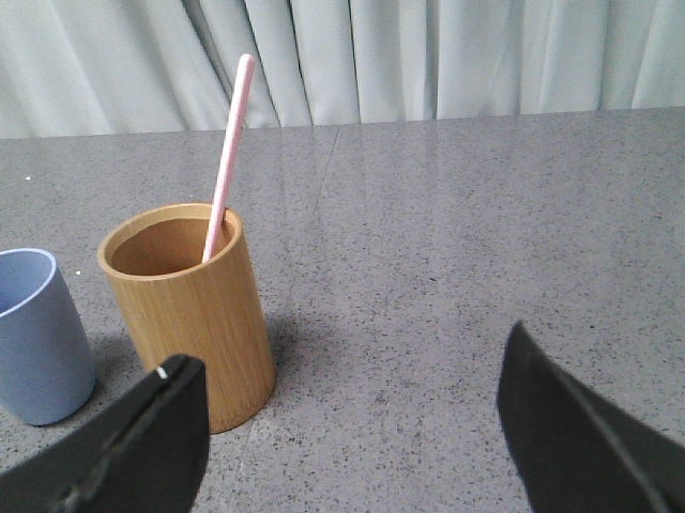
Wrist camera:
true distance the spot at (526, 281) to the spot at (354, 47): 41.9 cm.
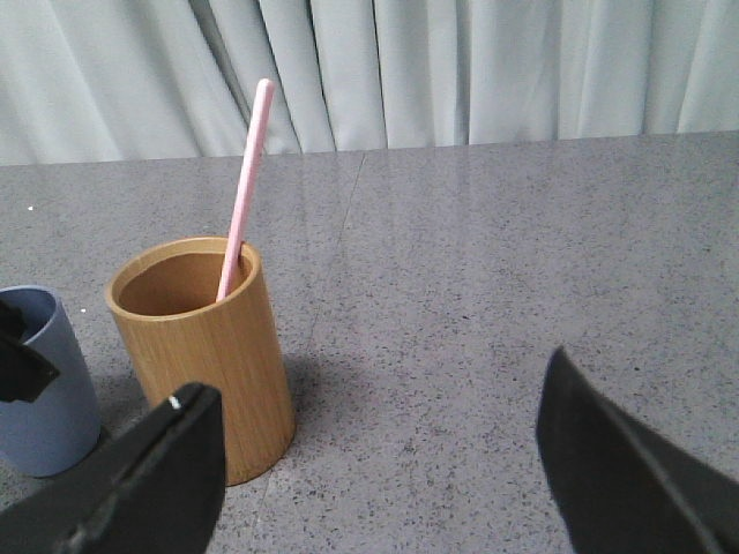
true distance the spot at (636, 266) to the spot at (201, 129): 58.7 cm.
